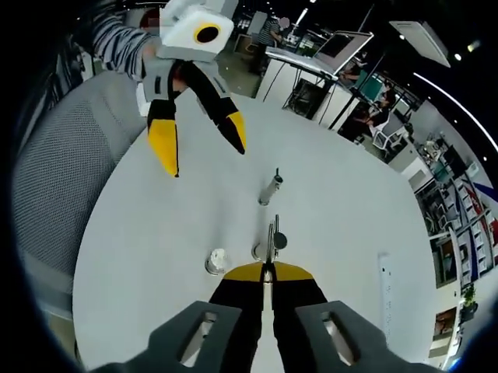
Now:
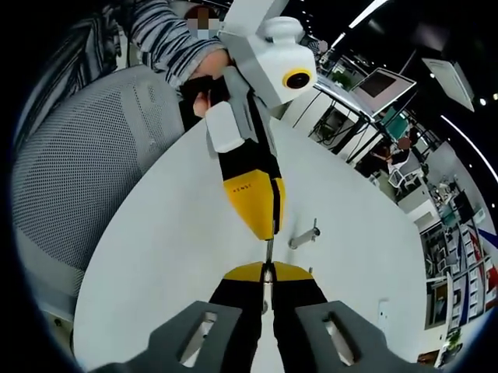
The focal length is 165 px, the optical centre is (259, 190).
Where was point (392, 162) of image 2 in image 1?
[373, 124]
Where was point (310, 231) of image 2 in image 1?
[273, 179]
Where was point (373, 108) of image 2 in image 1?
[335, 67]
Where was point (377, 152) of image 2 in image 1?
[355, 116]
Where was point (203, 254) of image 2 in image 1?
[174, 221]
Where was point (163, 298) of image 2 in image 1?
[142, 271]
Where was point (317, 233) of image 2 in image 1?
[280, 180]
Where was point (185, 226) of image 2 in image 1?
[156, 199]
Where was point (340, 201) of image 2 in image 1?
[313, 157]
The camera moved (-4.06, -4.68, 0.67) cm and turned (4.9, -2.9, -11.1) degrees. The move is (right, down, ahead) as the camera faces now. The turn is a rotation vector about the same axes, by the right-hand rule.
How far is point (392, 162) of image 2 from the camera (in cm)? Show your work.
Match in image 1: (373, 124)
Lens distortion: too large to triangulate
Depth by eye ≈ 174.8 cm
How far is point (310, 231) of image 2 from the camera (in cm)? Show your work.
Match in image 1: (273, 179)
Lens distortion: small
With the camera's turn undone = (273, 179) rotated by (-4.9, 2.9, 11.1) degrees = (282, 197)
Shift in y = 197 − 231 = -34 px
Pixels from centre = 197 − 190 = 7 px
Depth = (focal length × move down − pixels from centre × move ahead) ÷ shift = (165 × (-4.68) − 7 × 0.67) ÷ (-34) = (-772.2 − 4.69) ÷ (-34) = -776.89 ÷ (-34) = 22.8 cm
